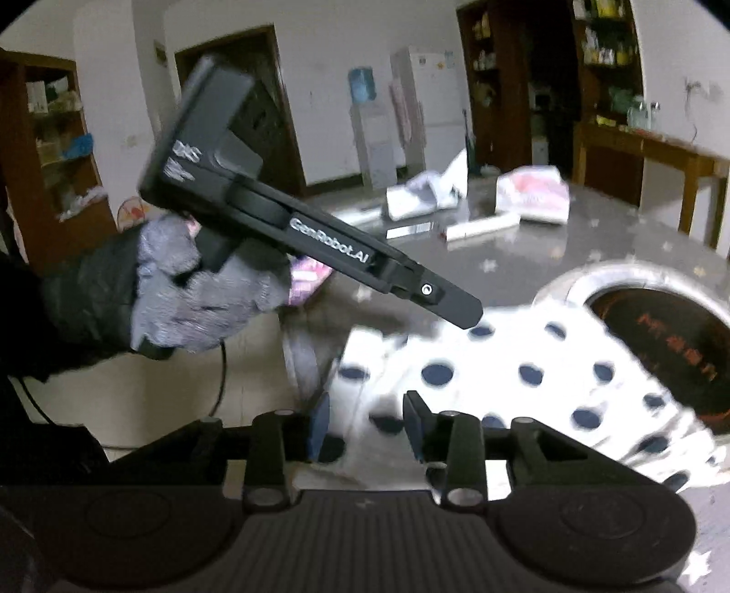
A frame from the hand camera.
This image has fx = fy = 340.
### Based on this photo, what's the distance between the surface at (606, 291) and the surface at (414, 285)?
roughly 30.4cm

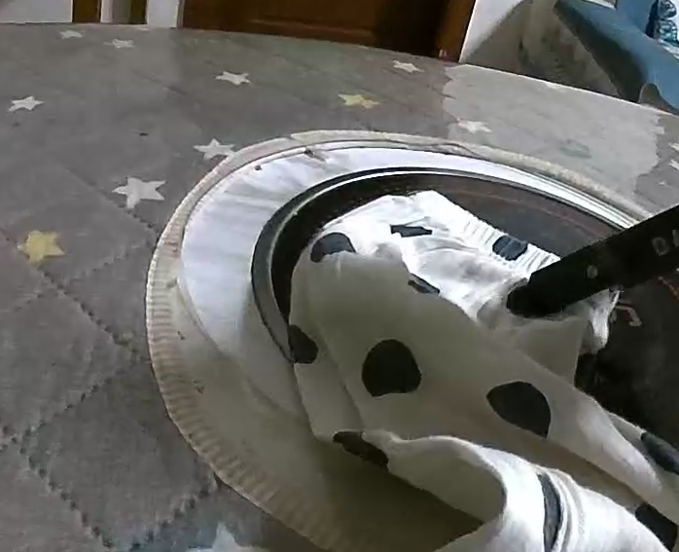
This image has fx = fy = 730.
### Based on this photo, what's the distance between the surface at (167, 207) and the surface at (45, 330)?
roughly 9.6cm

